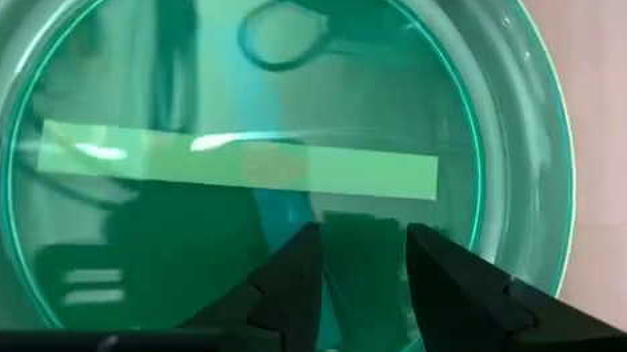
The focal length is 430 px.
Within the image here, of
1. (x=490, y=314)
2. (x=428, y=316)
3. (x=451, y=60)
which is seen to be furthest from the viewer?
(x=451, y=60)

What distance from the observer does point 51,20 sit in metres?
0.117

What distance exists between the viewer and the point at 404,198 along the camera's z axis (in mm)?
121

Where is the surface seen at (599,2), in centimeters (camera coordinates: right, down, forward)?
(8.9, -5.4, 12.8)

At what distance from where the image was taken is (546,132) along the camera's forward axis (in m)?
0.124

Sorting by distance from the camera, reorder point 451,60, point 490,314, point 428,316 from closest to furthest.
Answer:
point 490,314
point 428,316
point 451,60

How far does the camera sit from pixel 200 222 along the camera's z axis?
117mm

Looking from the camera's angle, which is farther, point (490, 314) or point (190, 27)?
point (190, 27)

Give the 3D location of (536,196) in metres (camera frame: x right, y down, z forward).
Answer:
(0.066, 0.006, 0.124)

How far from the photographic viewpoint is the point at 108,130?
0.379ft

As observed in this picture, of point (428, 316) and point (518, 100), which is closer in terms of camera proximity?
point (428, 316)

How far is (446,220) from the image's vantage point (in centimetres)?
12.2

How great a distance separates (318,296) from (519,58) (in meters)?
0.091

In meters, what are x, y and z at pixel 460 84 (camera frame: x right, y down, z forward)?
(0.043, -0.027, 0.124)

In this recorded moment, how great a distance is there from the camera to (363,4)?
0.402 feet

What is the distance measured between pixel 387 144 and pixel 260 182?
1.45 inches

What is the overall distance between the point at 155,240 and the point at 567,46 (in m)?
0.132

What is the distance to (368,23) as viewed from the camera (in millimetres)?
122

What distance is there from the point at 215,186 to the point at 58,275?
46mm

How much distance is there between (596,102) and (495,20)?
4.0 cm

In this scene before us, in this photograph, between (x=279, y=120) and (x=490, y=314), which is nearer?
(x=490, y=314)

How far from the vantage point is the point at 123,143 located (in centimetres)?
11.5
